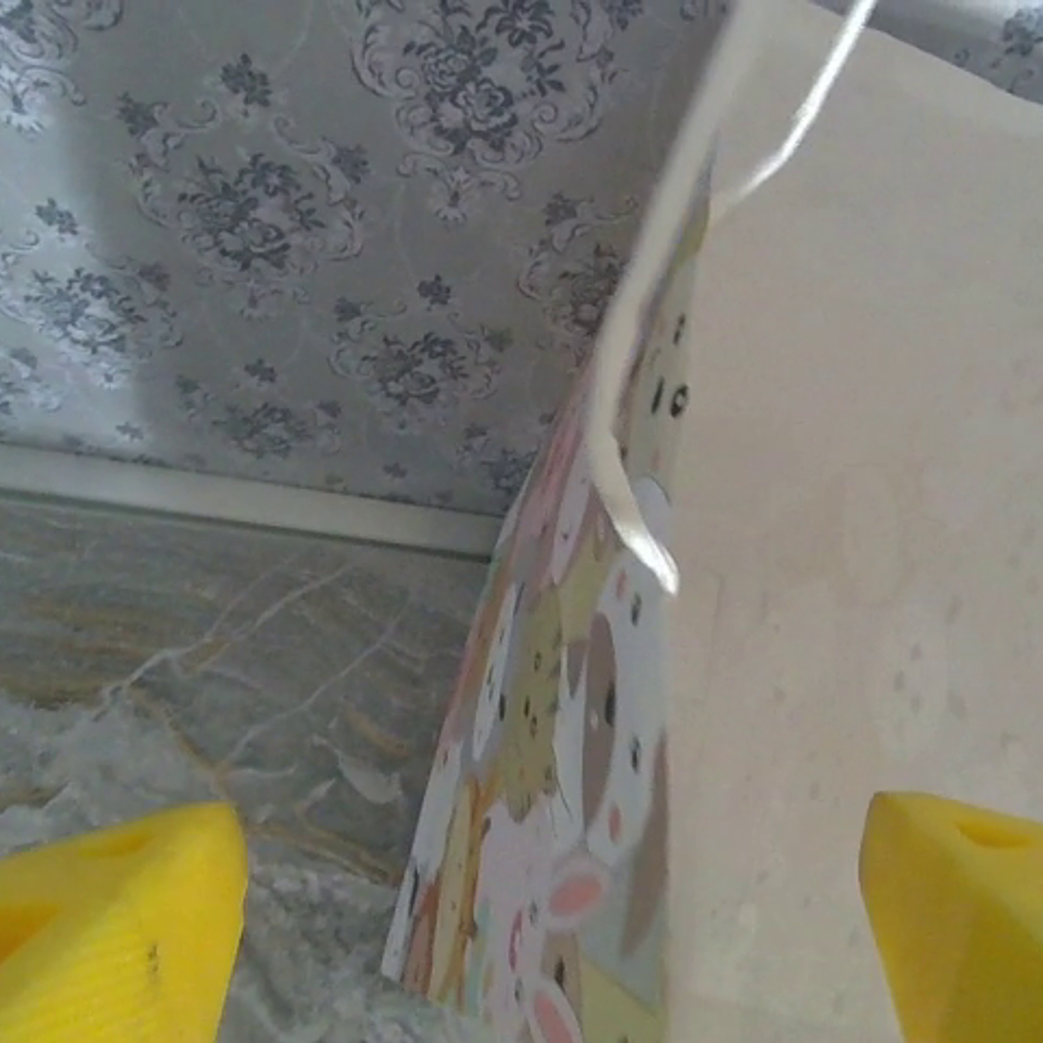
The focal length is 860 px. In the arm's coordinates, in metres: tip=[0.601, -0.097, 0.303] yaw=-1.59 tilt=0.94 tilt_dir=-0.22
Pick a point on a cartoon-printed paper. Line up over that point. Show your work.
Cartoon-printed paper: at (529, 924)
Where the gripper would land: (362, 923)
Offset right in the picture ≈ 0.014 m
Offset up in the picture ≈ -0.006 m
Picture right, in the arm's axes = (cos(yaw), sin(yaw)) = (cos(-1.59), sin(-1.59)) = (-0.019, -1.000)
Picture up, in the arm's axes = (-sin(yaw), cos(yaw)) = (1.000, -0.019)
Move = offset right · picture right + offset up · picture up = 0.014 · (-0.019, -1.000) + (-0.006) · (1.000, -0.019) = (-0.006, -0.014) m
Goal = tip + move = (0.601, -0.097) + (-0.006, -0.014) = (0.595, -0.111) m
Length of the move = √((-0.006)² + (-0.014)²) = 0.015 m
Lined up already (within 0.02 m)? 0.015 < 0.02, so yes
